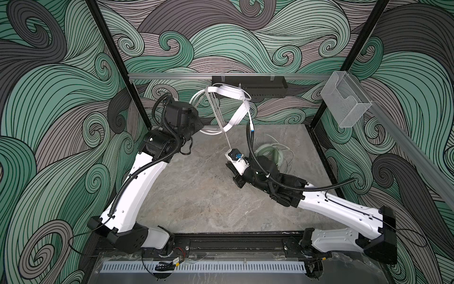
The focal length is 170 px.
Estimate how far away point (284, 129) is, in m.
1.25
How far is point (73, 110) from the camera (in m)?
0.65
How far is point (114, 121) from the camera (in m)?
0.90
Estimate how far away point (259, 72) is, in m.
0.98
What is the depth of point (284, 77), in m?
0.96
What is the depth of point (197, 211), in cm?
85.7
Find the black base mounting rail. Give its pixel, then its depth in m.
(226, 245), 0.763 m
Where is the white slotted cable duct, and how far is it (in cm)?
(290, 266), 70.9 cm
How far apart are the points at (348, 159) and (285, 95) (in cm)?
49.4
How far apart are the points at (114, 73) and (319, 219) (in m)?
1.27
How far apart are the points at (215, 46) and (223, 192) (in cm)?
76.0
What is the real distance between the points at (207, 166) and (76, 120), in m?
0.64
